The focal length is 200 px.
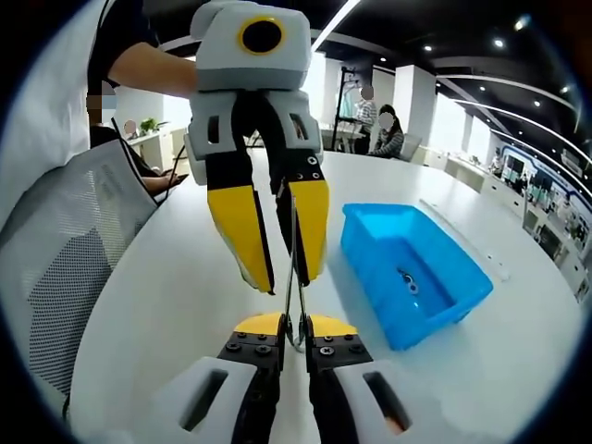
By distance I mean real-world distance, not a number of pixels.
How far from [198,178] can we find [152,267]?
16.2 centimetres

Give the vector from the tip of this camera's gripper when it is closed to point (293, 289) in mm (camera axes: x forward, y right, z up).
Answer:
(54, -7, 1)

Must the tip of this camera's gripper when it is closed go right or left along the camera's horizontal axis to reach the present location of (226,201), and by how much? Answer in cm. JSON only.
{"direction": "left", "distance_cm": 3.4}

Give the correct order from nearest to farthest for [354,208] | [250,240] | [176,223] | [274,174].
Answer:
[250,240] → [274,174] → [354,208] → [176,223]

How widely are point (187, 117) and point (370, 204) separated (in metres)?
4.727

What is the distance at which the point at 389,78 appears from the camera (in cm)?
325.9

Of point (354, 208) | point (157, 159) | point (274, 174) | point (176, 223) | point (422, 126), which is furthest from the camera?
point (422, 126)

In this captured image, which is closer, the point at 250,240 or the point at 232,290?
the point at 250,240

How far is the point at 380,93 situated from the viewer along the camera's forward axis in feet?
11.387

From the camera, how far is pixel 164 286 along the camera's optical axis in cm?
16.1

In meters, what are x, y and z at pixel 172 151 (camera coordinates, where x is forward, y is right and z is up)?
(2.950, -2.337, 1.416)

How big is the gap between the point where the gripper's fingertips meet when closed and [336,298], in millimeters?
58

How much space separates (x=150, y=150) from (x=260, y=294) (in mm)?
3533

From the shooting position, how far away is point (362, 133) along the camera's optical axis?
214.0 cm

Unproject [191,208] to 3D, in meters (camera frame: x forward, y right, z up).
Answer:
(0.295, -0.178, 0.030)

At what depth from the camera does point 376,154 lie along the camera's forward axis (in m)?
1.942

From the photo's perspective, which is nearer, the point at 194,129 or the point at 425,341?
the point at 194,129

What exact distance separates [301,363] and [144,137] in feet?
12.373

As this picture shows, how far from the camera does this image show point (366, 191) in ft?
1.335

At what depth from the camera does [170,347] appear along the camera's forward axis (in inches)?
4.32

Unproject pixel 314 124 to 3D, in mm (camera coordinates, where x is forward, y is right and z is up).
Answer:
(112, 11, 64)

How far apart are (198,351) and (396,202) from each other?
1.375 ft

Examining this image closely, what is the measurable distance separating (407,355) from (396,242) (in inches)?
6.50

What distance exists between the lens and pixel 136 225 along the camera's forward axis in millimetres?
242

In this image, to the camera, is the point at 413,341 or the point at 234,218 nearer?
the point at 234,218

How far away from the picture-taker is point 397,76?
118.24 inches

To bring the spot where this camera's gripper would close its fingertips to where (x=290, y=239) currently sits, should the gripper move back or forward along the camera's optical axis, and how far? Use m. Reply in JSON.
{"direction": "back", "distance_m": 0.036}
